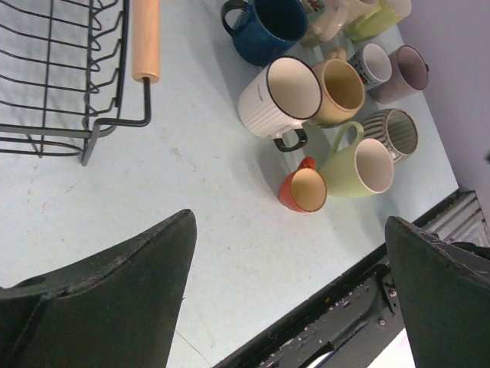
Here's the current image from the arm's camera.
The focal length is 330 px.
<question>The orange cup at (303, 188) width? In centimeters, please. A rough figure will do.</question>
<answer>6 centimeters</answer>
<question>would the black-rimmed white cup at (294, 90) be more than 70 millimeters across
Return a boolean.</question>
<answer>true</answer>
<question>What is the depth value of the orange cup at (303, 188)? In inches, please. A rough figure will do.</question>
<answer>19 inches</answer>
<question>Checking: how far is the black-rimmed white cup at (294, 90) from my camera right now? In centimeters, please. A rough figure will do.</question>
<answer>46 centimeters</answer>
